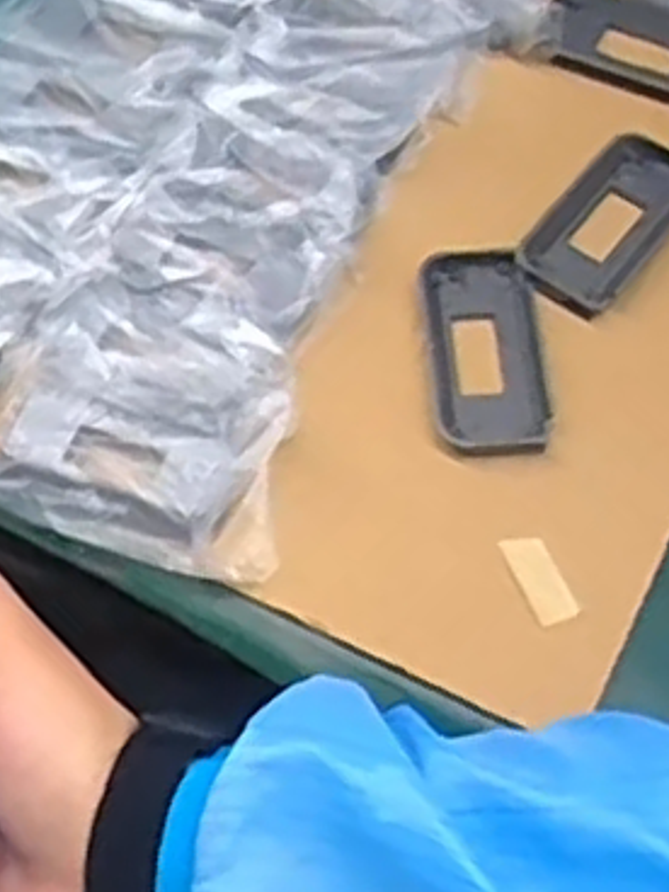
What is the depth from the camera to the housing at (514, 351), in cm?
46.1
